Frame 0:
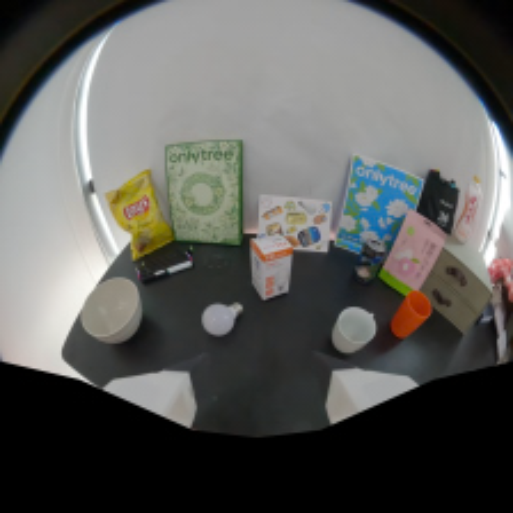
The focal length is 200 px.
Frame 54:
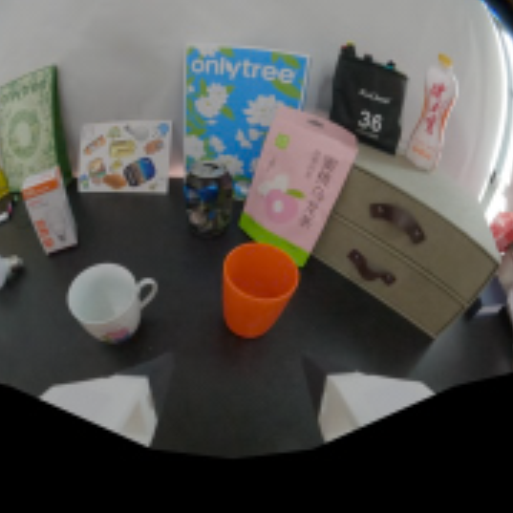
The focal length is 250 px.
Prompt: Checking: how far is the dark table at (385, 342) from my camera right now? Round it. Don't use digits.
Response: Twenty-nine centimetres.

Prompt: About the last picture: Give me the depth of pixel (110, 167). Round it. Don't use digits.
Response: Forty-two centimetres.

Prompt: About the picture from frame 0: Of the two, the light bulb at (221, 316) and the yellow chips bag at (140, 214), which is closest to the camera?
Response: The light bulb.

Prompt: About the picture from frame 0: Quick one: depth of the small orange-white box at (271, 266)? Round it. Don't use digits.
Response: Thirty-seven centimetres.

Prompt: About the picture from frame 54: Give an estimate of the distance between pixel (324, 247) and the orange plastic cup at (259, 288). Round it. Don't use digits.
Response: Fourteen centimetres.

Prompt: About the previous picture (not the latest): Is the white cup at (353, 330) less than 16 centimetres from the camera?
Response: No.

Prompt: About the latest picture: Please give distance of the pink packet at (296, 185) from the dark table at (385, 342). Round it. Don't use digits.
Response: Twenty-five centimetres.

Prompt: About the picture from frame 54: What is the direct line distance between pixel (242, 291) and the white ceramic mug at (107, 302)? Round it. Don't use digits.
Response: Seventeen centimetres.

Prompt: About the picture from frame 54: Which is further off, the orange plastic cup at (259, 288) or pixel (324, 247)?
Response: Pixel (324, 247).

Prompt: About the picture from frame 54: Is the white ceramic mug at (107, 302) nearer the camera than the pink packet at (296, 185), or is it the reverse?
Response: The white ceramic mug.

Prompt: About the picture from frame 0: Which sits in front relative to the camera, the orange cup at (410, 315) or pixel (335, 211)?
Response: The orange cup at (410, 315).

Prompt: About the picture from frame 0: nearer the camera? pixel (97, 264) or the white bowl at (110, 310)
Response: The white bowl at (110, 310).

